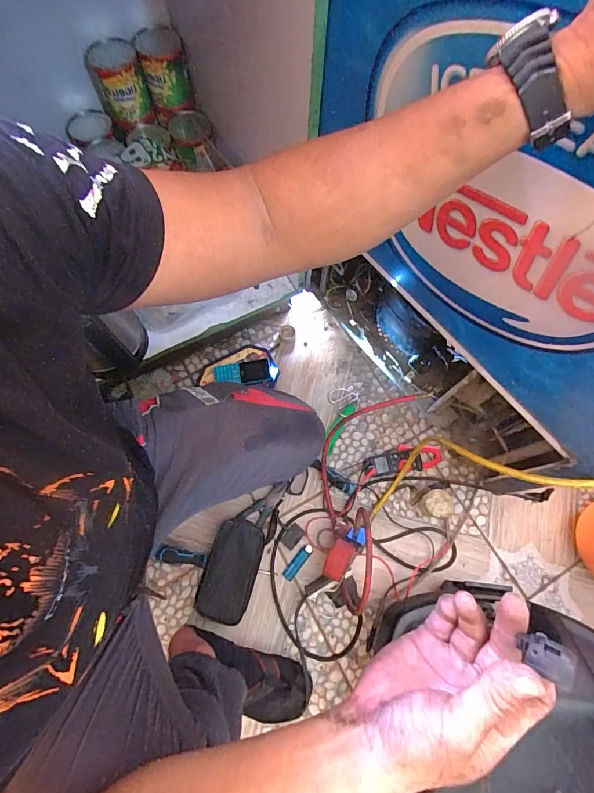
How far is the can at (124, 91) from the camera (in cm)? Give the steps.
Opposite edges: (98, 40), (133, 129)
Actual size ≈ 21.3 cm
Size in pixels = √((133 - 98)² + (129 - 40)²) = 96 px
Focal length ≈ 390 px
Depth = focal length · actual size / size in pixels = 390 · 21.3 / 96 = 86.5 cm
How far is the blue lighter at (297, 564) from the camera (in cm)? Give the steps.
Opposite edges: (310, 544), (284, 578)
Actual size ≈ 8.8 cm
Size in pixels = √((310 - 284)² + (578 - 544)²) = 43 px
Depth = focal length · actual size / size in pixels = 390 · 8.8 / 43 = 79.8 cm
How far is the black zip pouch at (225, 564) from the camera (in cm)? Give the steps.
Opposite edges: (246, 519), (215, 622)
Actual size ≈ 21.7 cm
Size in pixels = √((246 - 215)² + (622 - 519)²) = 108 px
Depth = focal length · actual size / size in pixels = 390 · 21.7 / 108 = 78.4 cm
